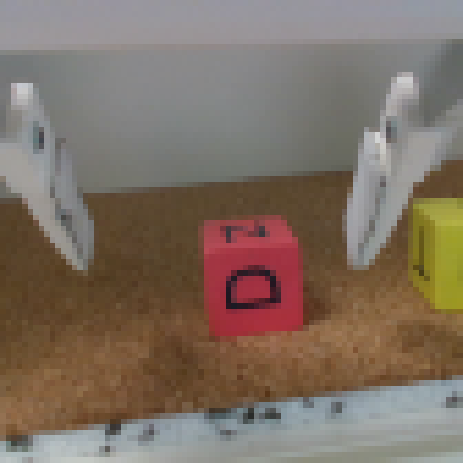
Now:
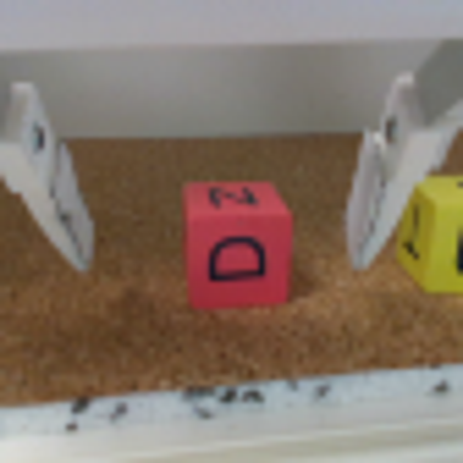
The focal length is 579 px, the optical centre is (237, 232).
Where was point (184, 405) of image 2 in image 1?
[207, 425]
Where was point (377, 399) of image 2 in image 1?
[391, 413]
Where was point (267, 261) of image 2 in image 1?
[280, 289]
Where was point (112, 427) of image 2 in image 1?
[143, 448]
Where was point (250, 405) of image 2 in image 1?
[268, 422]
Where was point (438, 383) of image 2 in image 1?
[450, 394]
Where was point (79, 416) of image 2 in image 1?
[113, 438]
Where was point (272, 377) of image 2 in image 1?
[288, 396]
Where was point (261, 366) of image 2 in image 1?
[277, 386]
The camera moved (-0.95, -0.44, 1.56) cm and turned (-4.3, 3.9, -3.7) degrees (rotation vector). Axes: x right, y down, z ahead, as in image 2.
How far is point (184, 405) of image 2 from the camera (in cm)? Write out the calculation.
Match in image 1: (207, 425)
Lens distortion: small
Corrected for the turn = (207, 425) rotated by (4.3, -3.9, 3.7) degrees = (158, 375)
Parallax in y = 375 - 405 = -30 px
Pixels from centre = 375 - 232 = 143 px
Depth = (focal length * move down - pixels from centre * move ahead) / parallax = (579 * (-0.44) - 143 * 1.56) / (-30) = (-254.76 - 223.08) / (-30) = -477.84 / (-30) = 15.9 cm
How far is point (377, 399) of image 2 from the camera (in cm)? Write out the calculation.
Match in image 1: (391, 413)
Lens distortion: small
Corrected for the turn = (391, 413) rotated by (4.3, -3.9, 3.7) degrees = (337, 372)
Parallax in x = 337 - 377 = -40 px
Pixels from centre = 337 - 237 = 100 px
Depth = (focal length * move right - pixels from centre * move ahead) / parallax = (579 * (-0.95) - 100 * 1.56) / (-40) = (-550.05 - 156) / (-40) = -706.05 / (-40) = 17.7 cm
